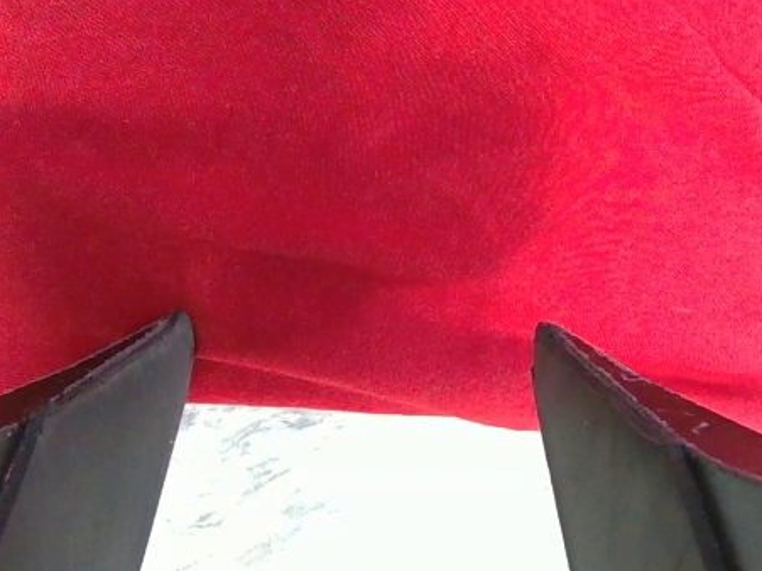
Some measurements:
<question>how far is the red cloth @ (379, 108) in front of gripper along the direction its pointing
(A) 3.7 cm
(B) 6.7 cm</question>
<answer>A</answer>
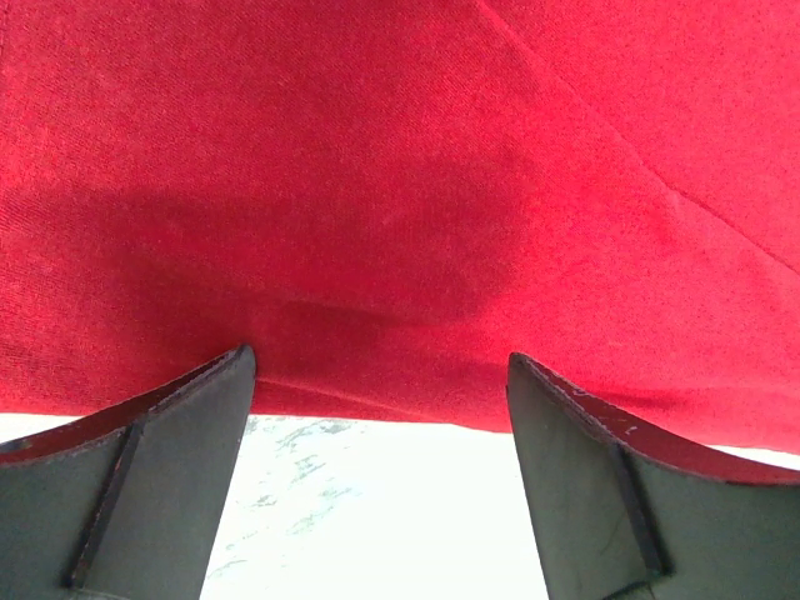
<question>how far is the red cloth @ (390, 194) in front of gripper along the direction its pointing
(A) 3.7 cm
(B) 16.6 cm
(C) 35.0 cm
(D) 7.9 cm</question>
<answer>A</answer>
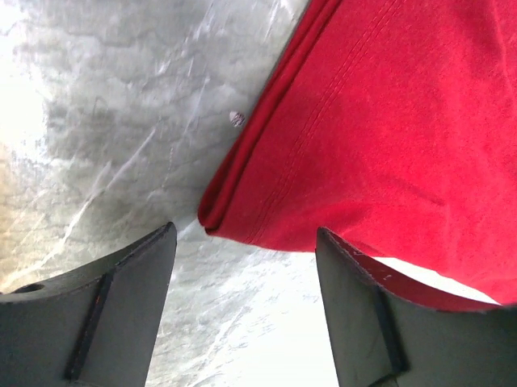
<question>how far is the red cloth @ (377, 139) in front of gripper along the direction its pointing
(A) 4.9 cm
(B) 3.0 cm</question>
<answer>A</answer>
